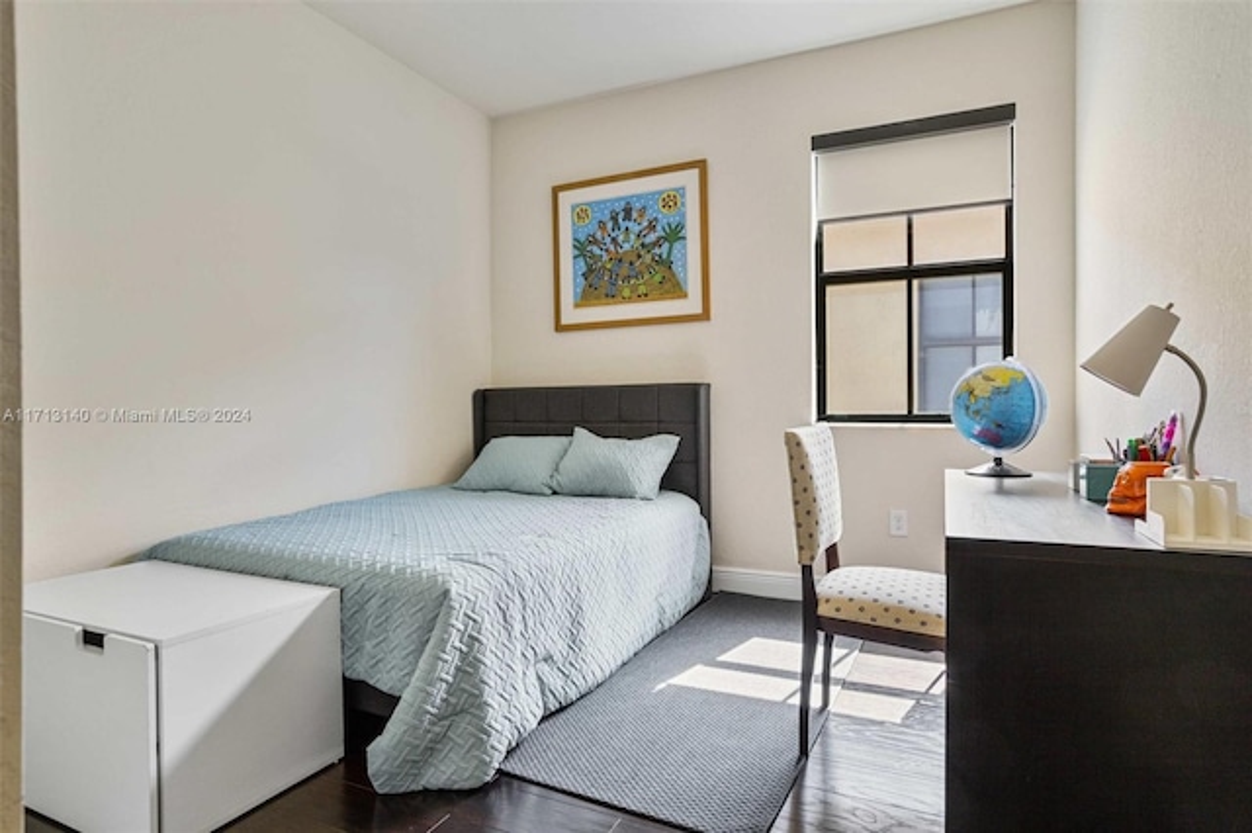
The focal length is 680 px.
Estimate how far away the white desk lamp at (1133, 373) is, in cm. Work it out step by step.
Opposite edges: (1082, 361), (1195, 476)
True size across the line of sight ≈ 27.6 cm
Apparent size = sqrt((1195 - 1082)^2 + (476 - 361)^2) = 161 px
Distance from the camera = focal length * true size / apparent size = 680 * 27.6 / 161 = 116.6 cm
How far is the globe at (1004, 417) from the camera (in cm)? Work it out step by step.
Opposite edges: (1005, 358), (1004, 478)
True size across the line of sight ≈ 32.5 cm
Apparent size = sqrt((1005 - 1004)^2 + (478 - 358)^2) = 120 px
Distance from the camera = focal length * true size / apparent size = 680 * 32.5 / 120 = 184.2 cm
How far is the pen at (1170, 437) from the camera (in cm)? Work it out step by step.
Opposite edges: (1174, 411), (1168, 461)
True size across the line of sight ≈ 10.7 cm
Apparent size = sqrt((1174 - 1168)^2 + (461 - 411)^2) = 50 px
Distance from the camera = focal length * true size / apparent size = 680 * 10.7 / 50 = 145.5 cm
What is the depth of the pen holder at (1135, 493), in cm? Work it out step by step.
Opposite edges: (1147, 461), (1118, 516)
True size across the line of sight ≈ 11.7 cm
Apparent size = sqrt((1147 - 1118)^2 + (516 - 461)^2) = 62 px
Distance from the camera = focal length * true size / apparent size = 680 * 11.7 / 62 = 128.3 cm
